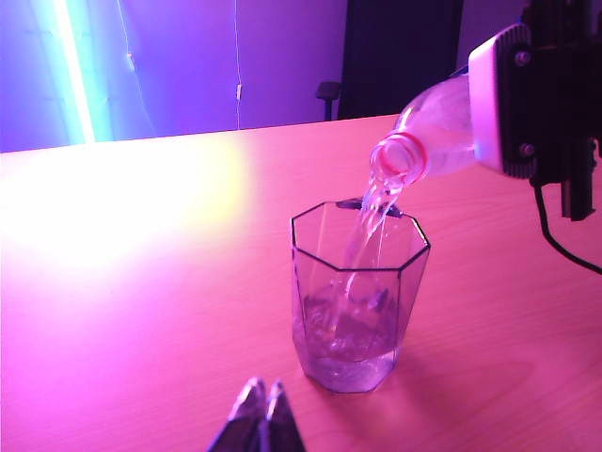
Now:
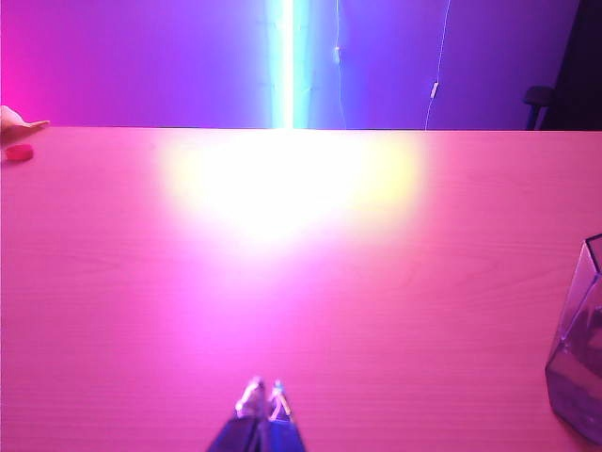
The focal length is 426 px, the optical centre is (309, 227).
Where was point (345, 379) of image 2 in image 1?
[108, 407]
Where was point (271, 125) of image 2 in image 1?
[68, 141]
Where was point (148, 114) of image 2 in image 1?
out of view
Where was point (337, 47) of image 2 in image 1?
[129, 54]
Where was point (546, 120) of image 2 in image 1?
[340, 110]
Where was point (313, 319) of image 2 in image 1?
[75, 353]
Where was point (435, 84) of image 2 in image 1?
[239, 86]
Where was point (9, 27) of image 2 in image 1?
out of view
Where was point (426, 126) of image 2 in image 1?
[238, 126]
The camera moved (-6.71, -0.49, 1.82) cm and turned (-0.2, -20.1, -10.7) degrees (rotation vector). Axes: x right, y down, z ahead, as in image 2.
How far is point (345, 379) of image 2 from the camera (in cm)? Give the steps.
Match in image 1: (108, 407)
Lens distortion: small
With the camera's turn undone = (108, 407) rotated by (0.2, 20.1, 10.7) degrees = (244, 364)
Shift in x = 244 - 345 = -101 px
Pixels from centre = 244 - 309 = -65 px
Depth = (focal length × move right - pixels from centre × move ahead) / shift = (426 × (-6.71) - (-65) × 1.82) / (-101) = (-2858.46 - (-118.3)) / (-101) = -2740.16 / (-101) = 27.1 cm
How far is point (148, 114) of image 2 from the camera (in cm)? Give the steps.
Match in image 1: out of view, so can't triangulate
Depth ≈ 187.5 cm
